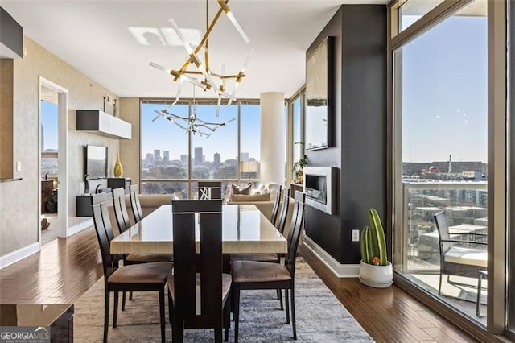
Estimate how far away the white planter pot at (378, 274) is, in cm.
339.6
